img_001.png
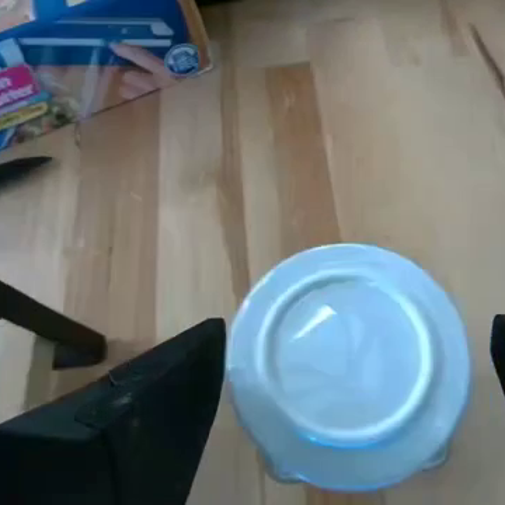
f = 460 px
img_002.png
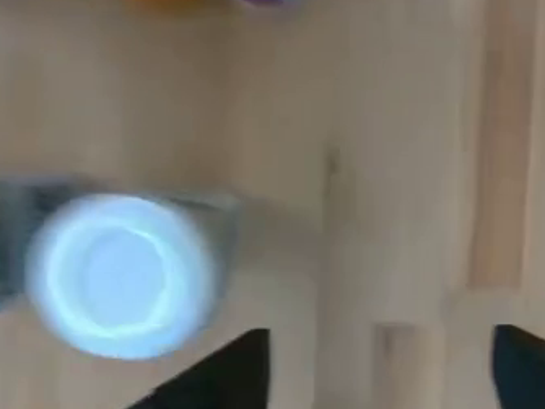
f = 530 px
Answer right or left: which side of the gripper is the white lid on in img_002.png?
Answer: left
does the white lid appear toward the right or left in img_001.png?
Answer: right
